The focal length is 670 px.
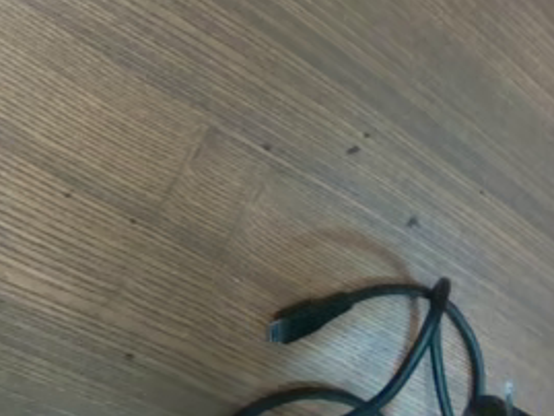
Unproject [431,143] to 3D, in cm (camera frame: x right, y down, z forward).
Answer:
(7.4, -3.3, 35.2)

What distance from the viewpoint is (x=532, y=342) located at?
1.352 feet

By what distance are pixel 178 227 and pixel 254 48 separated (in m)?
0.084

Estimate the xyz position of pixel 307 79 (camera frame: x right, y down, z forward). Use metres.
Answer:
(0.013, -0.058, 0.308)

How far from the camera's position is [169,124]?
0.899 ft

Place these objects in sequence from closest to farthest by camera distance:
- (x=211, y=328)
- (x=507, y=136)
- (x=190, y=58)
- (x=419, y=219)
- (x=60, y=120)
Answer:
(x=60, y=120), (x=190, y=58), (x=211, y=328), (x=419, y=219), (x=507, y=136)

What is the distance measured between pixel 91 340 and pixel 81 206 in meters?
0.056

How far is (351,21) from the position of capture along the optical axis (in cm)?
31.6

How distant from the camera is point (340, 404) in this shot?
343 mm

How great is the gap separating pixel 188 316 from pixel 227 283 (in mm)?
23

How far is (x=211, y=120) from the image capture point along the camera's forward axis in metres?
0.284

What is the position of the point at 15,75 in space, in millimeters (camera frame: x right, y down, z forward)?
(-98, -50, 237)

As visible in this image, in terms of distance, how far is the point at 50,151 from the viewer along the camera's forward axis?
0.248 meters

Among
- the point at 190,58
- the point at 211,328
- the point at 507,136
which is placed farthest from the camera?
the point at 507,136

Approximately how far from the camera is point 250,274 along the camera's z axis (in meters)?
0.304

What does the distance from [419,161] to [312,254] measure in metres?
0.075

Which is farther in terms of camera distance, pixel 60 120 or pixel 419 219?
pixel 419 219

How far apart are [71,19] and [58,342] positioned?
12.8cm

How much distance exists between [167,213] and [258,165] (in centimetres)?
4.7

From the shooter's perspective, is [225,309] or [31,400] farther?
[225,309]

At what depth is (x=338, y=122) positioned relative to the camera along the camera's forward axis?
32.0 centimetres

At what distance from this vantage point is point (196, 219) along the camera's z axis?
0.939 feet
